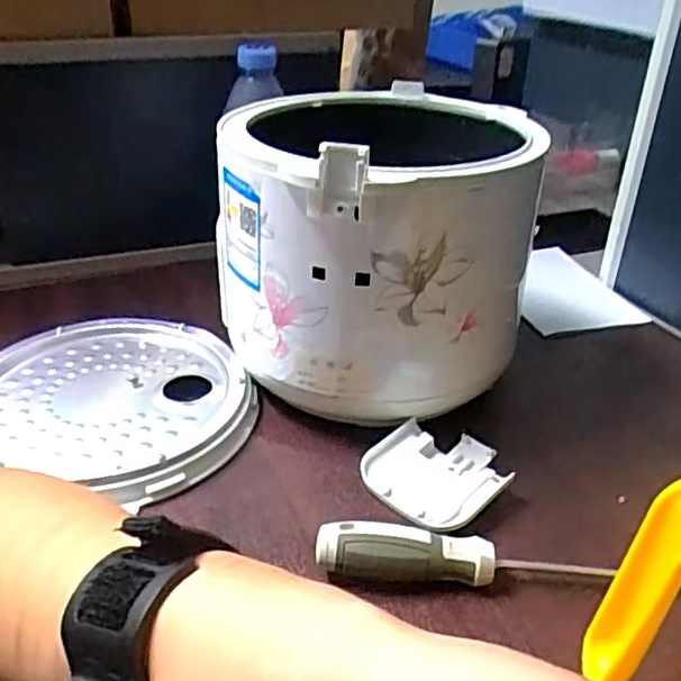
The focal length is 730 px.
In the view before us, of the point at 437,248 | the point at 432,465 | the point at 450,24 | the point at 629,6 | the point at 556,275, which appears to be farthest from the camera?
the point at 450,24

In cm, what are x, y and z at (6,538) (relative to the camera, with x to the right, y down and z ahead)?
(-12.0, 7.1, 26.0)

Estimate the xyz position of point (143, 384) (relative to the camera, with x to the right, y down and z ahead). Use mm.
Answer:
(-135, 30, 499)

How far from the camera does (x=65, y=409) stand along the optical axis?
0.466 meters

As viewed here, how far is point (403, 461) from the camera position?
438 mm

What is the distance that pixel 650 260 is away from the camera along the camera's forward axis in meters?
0.662

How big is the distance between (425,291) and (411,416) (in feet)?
0.304

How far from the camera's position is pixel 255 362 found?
0.474m

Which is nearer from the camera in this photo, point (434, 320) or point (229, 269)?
point (434, 320)

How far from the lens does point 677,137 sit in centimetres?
62.2

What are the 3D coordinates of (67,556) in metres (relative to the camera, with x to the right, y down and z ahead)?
(-0.091, 0.072, 0.242)

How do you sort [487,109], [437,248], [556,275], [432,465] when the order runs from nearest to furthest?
[437,248] → [432,465] → [487,109] → [556,275]

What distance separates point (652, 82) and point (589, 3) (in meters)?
0.539

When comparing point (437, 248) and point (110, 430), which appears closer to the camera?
point (437, 248)

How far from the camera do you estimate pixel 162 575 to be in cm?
21.3

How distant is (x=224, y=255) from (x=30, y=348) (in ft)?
0.554

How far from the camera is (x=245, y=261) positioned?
1.457ft

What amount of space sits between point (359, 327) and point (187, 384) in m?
0.145

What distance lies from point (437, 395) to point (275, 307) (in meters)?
0.115

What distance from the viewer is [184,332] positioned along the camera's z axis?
551 mm

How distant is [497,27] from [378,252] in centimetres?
153.8

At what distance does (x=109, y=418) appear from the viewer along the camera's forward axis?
0.460 m

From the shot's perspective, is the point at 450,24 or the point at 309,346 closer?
the point at 309,346
